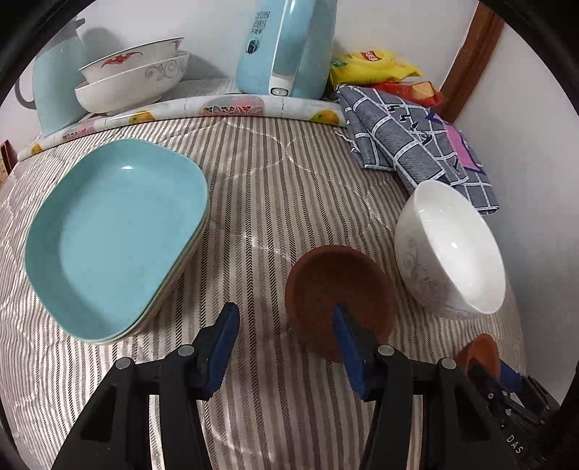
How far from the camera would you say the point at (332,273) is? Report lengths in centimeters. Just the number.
14.0
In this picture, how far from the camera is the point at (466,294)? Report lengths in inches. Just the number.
5.8
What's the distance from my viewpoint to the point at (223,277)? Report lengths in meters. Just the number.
0.146
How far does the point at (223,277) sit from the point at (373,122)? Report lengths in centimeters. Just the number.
22.1
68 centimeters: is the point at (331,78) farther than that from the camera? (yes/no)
no
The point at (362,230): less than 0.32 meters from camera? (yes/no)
yes
